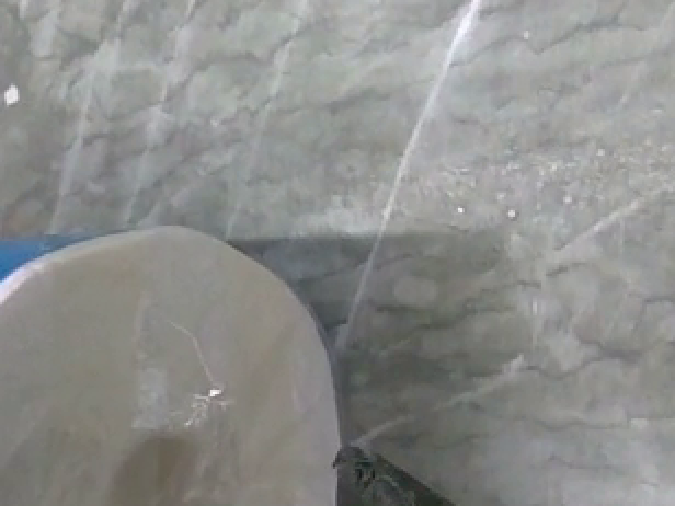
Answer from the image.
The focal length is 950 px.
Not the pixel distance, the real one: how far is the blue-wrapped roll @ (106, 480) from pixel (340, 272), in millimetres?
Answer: 80
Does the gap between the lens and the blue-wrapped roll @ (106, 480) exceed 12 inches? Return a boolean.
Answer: False
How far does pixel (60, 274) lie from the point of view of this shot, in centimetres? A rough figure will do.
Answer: 15
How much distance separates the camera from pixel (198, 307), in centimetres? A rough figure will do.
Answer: 17
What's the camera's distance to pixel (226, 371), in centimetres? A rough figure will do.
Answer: 17
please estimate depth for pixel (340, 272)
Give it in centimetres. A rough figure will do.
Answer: 22
